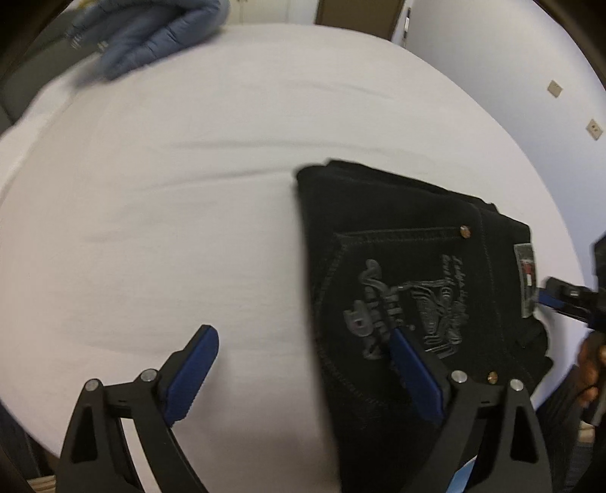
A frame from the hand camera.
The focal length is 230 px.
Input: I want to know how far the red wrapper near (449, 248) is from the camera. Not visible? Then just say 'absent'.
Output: absent
